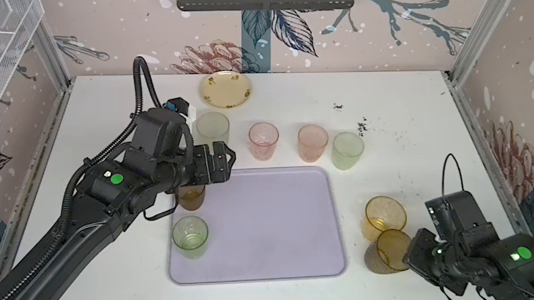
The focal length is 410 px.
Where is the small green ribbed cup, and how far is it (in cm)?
(189, 232), 90.7 cm
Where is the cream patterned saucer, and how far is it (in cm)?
(222, 89), 119.3 cm
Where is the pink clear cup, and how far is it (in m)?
(264, 135), 1.047 m
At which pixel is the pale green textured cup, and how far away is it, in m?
(348, 146), 0.997 m
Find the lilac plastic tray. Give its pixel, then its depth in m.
(283, 223), 0.937 m
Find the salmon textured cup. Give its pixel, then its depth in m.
(312, 138), 0.998 m
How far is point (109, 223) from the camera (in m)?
0.484
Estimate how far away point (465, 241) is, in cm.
56.4
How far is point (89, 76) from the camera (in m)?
1.250
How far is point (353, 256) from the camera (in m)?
0.886
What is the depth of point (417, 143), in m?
1.082
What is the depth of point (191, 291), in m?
0.845
